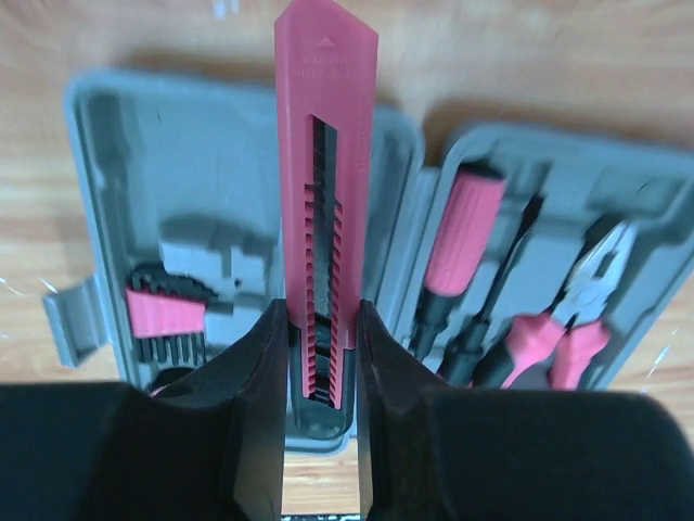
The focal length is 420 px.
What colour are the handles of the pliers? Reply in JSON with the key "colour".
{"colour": "pink"}

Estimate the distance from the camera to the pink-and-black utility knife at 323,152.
10.8cm

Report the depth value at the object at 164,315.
19.6cm

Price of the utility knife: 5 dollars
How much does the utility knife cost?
The utility knife costs 5 dollars.

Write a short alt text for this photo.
A black gripper holds a pink utility knife above an open tool case on a wooden surface.

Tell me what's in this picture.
A gripper is holding a pink and black utility knife over an open grey-blue case with pliers and other pink and black tools in it.

